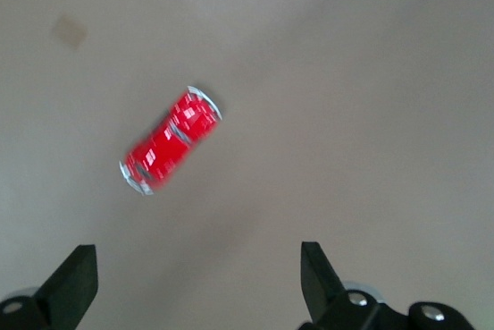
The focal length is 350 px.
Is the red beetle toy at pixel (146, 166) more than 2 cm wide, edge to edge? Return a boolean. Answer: true
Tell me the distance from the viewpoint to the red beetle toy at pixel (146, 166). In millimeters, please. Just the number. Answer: 348
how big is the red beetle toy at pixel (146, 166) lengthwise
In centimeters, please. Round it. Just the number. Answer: 12
